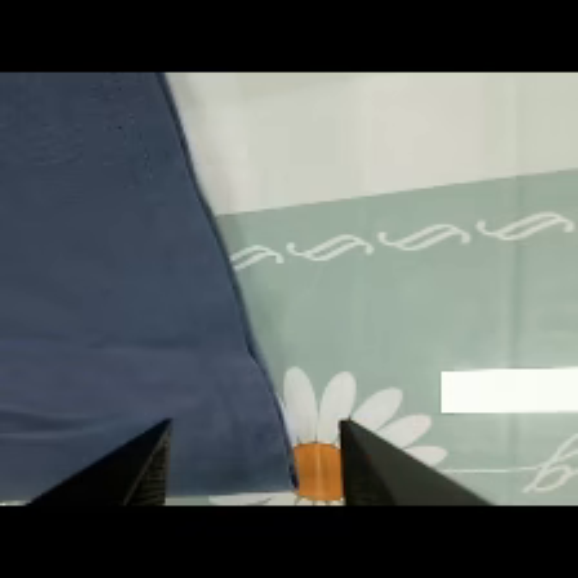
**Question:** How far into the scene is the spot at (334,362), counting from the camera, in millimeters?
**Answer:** roughly 261 millimeters

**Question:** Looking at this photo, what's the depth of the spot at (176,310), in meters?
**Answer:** roughly 0.260 meters

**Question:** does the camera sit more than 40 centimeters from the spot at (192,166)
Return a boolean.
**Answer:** false

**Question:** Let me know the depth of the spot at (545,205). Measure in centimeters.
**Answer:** roughly 21.7 centimeters

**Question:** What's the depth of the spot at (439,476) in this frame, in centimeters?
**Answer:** roughly 14.9 centimeters

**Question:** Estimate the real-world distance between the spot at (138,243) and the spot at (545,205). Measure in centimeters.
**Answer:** roughly 15.8 centimeters

